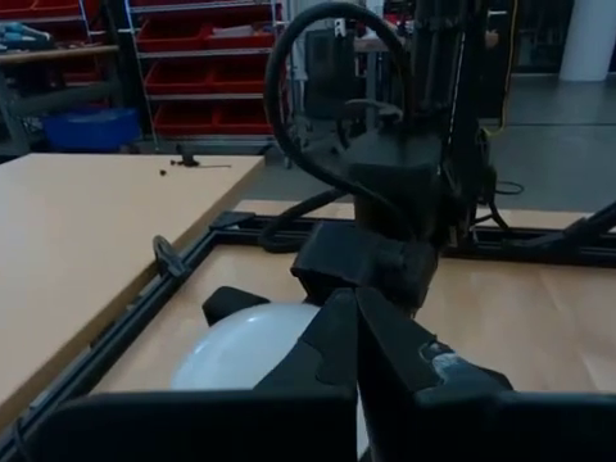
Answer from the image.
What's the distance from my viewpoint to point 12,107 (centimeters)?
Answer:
About 281.2 centimeters
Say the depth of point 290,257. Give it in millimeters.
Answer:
About 617 millimeters
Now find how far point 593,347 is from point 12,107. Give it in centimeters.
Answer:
About 344.5 centimeters
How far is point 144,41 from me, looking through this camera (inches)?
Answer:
About 132.8 inches
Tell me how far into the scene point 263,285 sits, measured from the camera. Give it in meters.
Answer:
About 0.552 meters
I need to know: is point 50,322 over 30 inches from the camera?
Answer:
No
